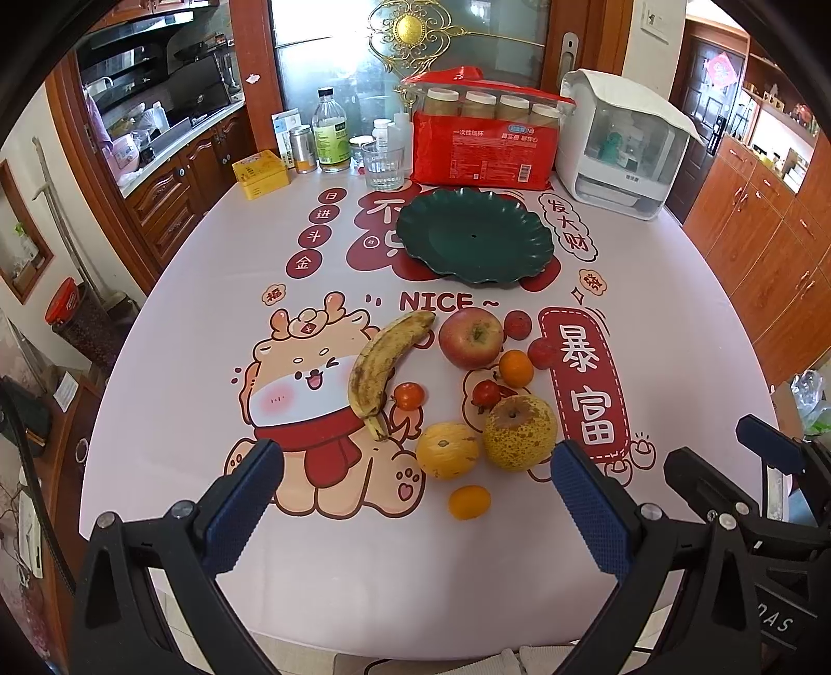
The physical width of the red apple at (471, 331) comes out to 6.3cm.
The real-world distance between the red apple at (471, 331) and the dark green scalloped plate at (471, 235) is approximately 22.0cm.
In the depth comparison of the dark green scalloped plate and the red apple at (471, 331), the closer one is the red apple.
